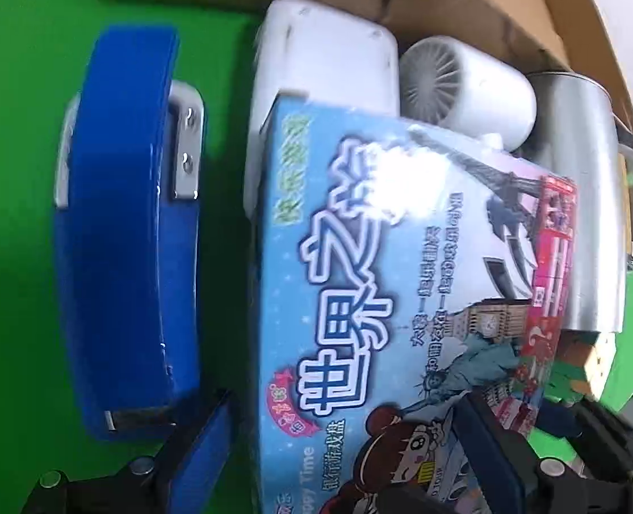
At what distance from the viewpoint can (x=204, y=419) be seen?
0.309ft

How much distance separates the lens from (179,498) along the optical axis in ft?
0.21

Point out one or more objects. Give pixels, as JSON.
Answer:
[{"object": "light-blue game box", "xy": [391, 304]}, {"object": "silver cylinder", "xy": [585, 203]}, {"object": "white case", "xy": [322, 60]}, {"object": "blue stapler", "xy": [129, 224]}, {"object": "small white fan", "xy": [465, 89]}]

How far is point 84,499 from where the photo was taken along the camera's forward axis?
57 millimetres

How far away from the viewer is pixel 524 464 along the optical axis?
6.6cm

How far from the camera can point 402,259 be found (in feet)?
0.33

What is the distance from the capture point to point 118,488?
61mm

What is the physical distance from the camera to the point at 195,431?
0.09 m

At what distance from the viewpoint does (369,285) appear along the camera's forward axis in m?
0.10
